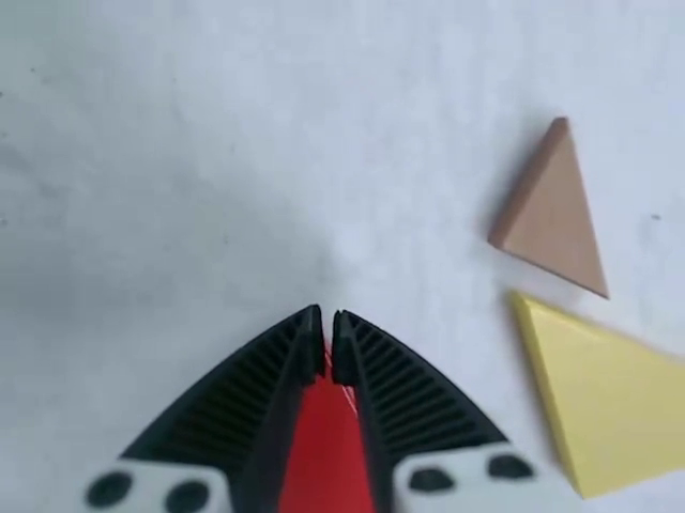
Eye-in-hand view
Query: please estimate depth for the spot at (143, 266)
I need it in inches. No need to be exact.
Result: About 5 in.
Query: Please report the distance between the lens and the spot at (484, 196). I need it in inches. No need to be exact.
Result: I'd estimate 5 in.
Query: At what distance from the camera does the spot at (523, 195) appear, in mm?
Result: Somewhere near 120 mm.
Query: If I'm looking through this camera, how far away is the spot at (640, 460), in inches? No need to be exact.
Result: I'd estimate 5 in.
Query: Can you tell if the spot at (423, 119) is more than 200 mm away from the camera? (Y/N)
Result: N
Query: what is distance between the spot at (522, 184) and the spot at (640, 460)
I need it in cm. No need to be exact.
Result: Close to 9 cm.
